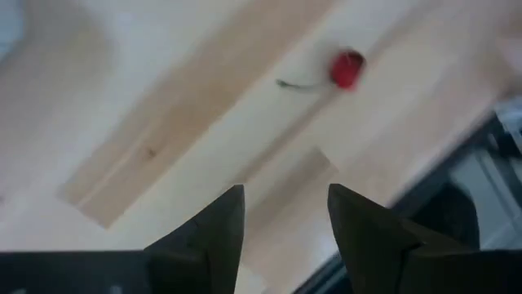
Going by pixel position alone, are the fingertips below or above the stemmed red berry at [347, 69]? In the image, the fingertips are below the stemmed red berry at [347, 69].
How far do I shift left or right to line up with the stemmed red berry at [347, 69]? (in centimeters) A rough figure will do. Best guess: 4 centimeters right.
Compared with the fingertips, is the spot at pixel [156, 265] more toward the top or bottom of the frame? The spot at pixel [156, 265] is closer to the bottom edge than the fingertips.
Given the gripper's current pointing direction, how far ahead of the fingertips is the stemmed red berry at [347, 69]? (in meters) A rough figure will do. Close to 0.07 meters.
